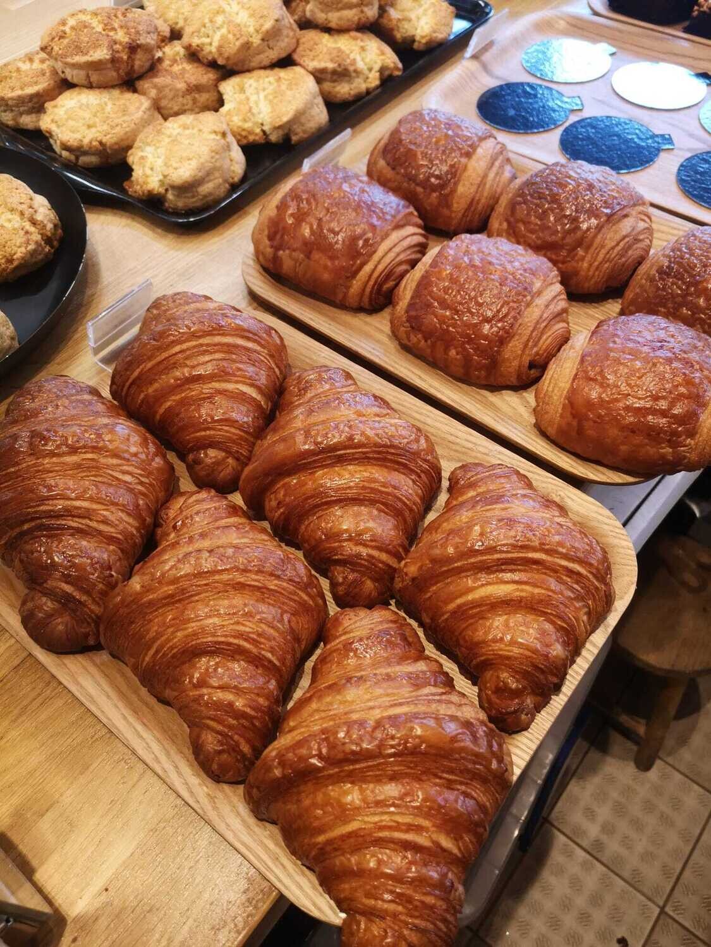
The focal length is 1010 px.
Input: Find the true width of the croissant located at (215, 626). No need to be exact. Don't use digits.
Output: ten centimetres
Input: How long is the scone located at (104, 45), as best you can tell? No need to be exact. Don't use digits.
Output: eight centimetres
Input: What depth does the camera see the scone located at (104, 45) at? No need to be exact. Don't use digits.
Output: sixty-six centimetres
